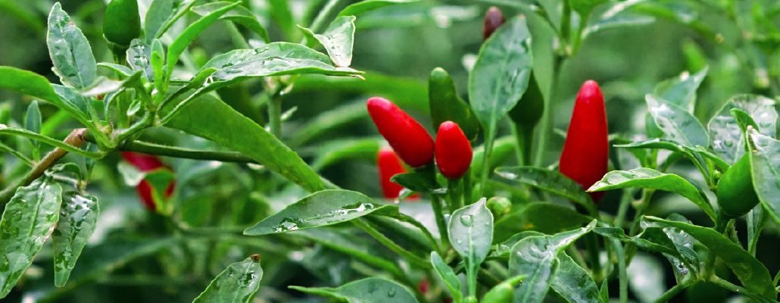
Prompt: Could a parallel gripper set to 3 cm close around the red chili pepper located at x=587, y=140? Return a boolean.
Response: True

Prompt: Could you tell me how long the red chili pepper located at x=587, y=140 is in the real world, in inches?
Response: 1.4 in

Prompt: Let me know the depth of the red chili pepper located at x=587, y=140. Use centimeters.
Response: 39.2 cm

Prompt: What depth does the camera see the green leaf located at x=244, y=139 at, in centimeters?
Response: 36.5 cm

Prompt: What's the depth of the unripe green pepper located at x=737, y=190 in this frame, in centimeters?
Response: 32.6 cm

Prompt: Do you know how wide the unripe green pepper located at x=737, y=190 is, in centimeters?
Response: 1.0 cm

